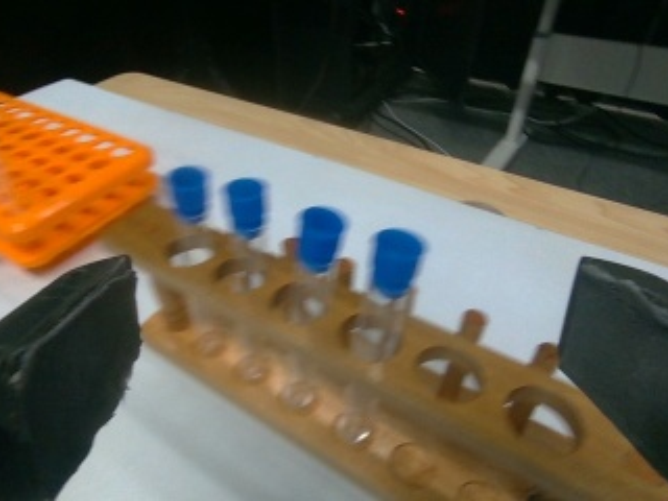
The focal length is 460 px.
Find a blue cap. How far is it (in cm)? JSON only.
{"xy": [399, 245], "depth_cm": 14.1}
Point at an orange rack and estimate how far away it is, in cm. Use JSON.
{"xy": [76, 178], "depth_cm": 33.2}
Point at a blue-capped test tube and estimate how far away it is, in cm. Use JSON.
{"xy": [387, 303], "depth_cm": 15.0}
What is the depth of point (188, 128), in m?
0.479
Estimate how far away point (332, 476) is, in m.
0.210
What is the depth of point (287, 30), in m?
1.508
